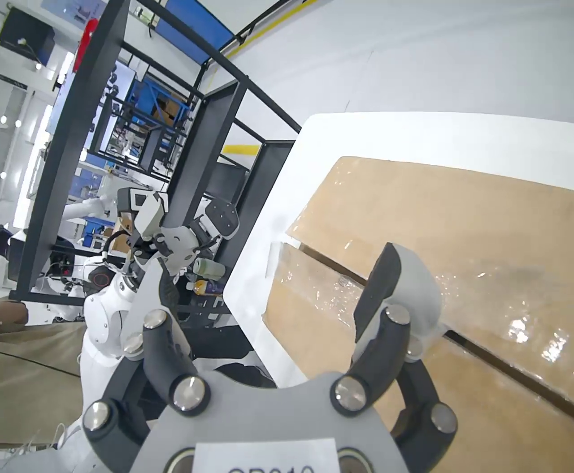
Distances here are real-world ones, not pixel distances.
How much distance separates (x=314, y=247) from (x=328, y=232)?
0.88 inches

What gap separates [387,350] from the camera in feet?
0.213

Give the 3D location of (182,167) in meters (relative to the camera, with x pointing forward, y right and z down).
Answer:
(0.858, -0.393, -0.261)

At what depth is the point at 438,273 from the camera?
0.161 metres

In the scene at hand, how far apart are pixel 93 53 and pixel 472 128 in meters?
0.740

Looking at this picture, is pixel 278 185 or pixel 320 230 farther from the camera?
pixel 278 185

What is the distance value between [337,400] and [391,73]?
149.4cm

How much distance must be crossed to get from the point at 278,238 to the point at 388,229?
37.2cm

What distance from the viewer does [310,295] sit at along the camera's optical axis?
0.801 ft

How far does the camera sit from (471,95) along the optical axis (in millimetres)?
818

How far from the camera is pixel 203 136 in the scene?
770 mm

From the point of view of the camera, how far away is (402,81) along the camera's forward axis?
1050mm

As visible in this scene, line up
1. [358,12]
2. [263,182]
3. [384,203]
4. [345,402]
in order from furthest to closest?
[358,12] > [263,182] > [384,203] > [345,402]

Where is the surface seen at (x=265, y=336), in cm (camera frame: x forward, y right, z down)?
(49.2, -3.7, 23.3)

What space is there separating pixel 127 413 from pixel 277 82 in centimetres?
227.9

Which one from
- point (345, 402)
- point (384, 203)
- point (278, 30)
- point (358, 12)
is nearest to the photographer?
point (345, 402)

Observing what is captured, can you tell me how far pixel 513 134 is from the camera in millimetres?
270

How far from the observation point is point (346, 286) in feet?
0.706

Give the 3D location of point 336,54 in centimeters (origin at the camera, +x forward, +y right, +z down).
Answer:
(143.1, 37.9, -123.8)

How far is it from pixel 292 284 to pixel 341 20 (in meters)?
2.088

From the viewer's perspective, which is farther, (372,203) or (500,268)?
(372,203)

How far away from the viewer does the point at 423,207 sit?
182 mm
